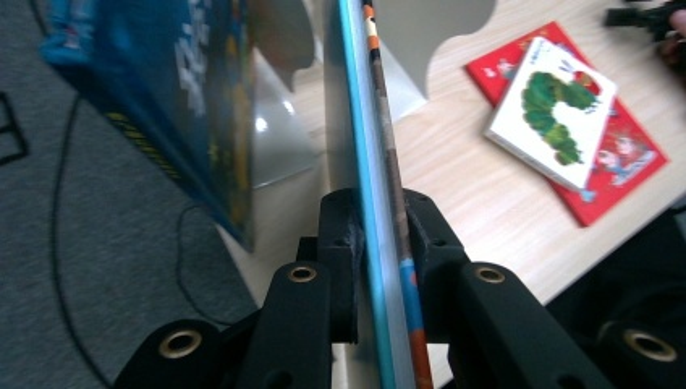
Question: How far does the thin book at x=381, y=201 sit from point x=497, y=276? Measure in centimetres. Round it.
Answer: 3

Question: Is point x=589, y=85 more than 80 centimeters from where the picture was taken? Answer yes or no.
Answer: no

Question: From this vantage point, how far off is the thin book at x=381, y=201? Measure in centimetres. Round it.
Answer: 8

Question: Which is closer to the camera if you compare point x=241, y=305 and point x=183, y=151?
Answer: point x=183, y=151

